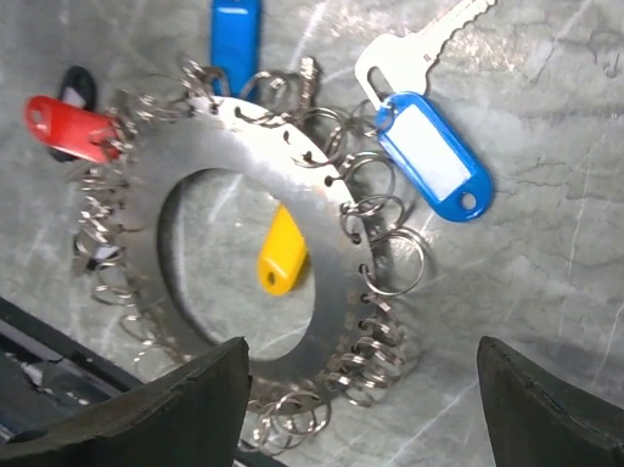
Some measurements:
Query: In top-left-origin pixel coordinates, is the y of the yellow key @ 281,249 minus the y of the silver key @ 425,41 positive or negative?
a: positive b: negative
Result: a
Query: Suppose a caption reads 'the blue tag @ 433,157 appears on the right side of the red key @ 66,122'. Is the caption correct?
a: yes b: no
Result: a
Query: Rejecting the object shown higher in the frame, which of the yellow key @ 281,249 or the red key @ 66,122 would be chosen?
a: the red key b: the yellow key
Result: b
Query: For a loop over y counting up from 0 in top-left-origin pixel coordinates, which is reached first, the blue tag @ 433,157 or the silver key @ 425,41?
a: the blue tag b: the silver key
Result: b
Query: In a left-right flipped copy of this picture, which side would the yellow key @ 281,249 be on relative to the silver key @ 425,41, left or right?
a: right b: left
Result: a
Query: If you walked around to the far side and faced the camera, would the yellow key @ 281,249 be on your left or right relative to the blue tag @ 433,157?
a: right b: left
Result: a
